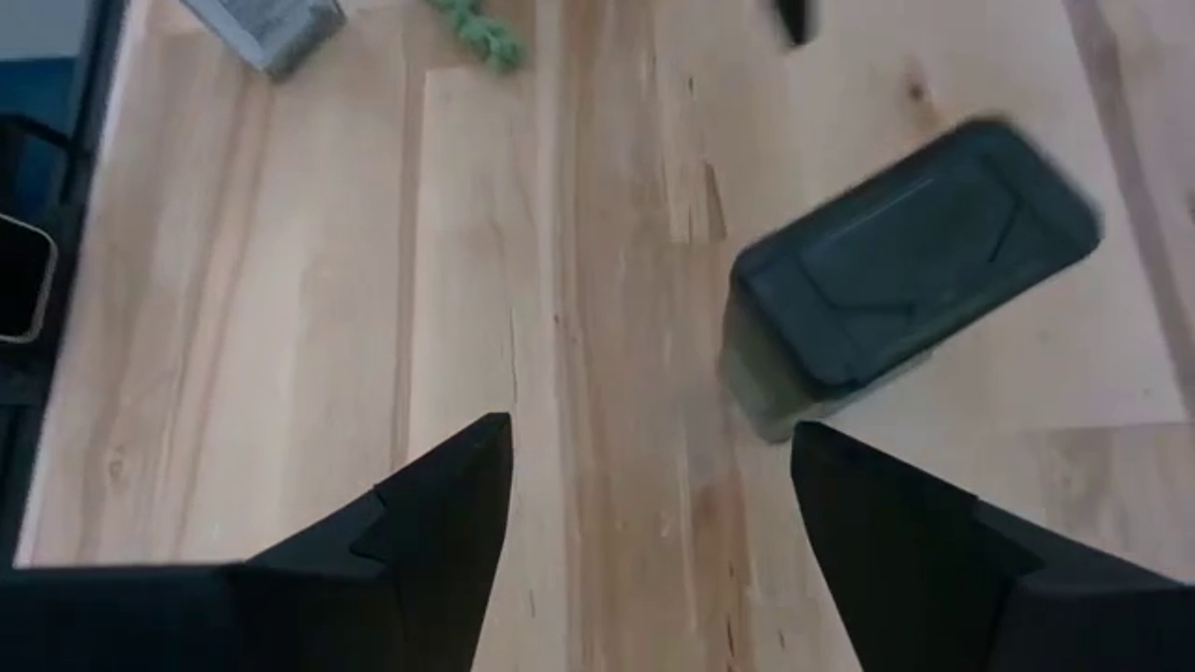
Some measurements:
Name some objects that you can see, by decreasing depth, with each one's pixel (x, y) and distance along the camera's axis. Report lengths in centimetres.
1. green braided rope: [493, 42], 21.7 cm
2. container with dark lid: [831, 303], 10.2 cm

